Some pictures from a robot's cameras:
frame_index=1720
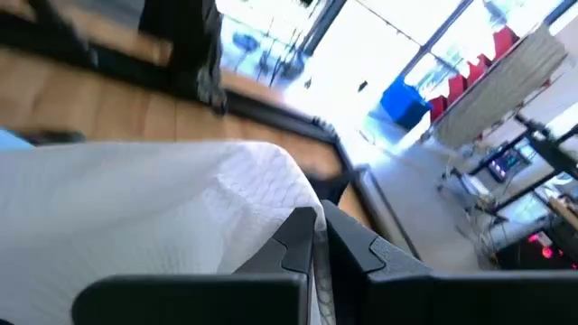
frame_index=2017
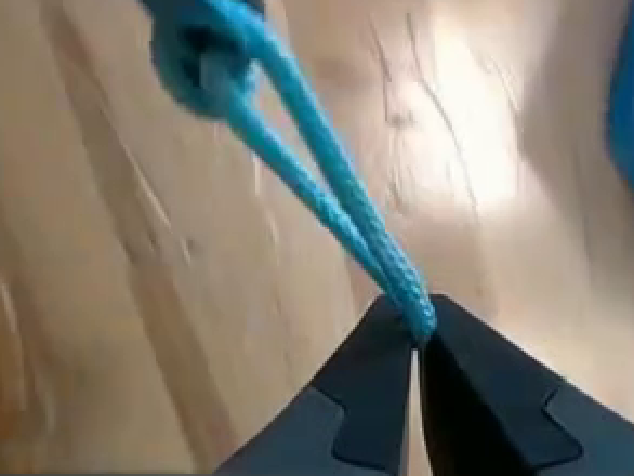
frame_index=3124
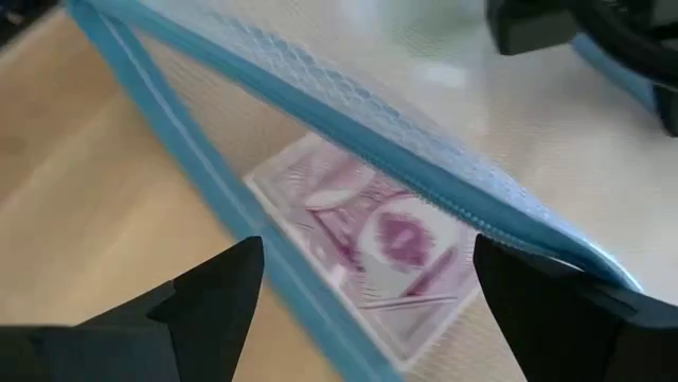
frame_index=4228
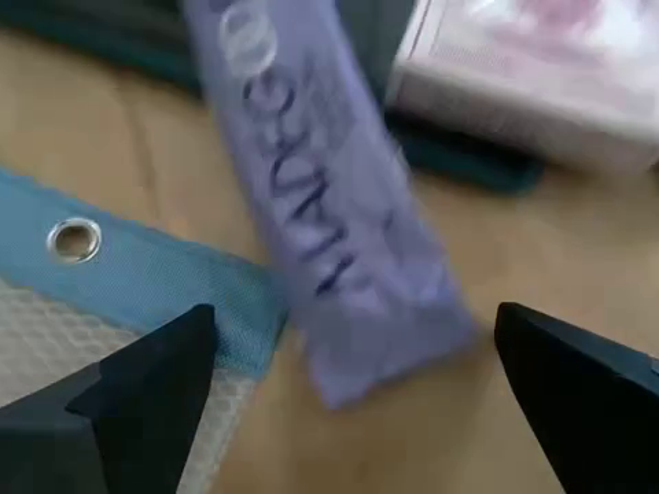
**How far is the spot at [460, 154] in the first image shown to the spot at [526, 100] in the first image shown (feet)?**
3.4

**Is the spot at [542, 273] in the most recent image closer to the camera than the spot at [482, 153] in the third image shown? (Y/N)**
Y.

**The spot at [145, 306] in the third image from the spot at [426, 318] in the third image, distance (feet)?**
0.4

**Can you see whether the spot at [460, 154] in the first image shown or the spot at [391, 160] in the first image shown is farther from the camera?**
spot at [460, 154] in the first image shown

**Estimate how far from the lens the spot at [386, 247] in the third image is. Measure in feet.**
0.5

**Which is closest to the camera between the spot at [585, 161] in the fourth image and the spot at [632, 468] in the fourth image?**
spot at [632, 468] in the fourth image

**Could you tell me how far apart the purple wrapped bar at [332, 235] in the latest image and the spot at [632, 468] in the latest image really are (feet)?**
0.2

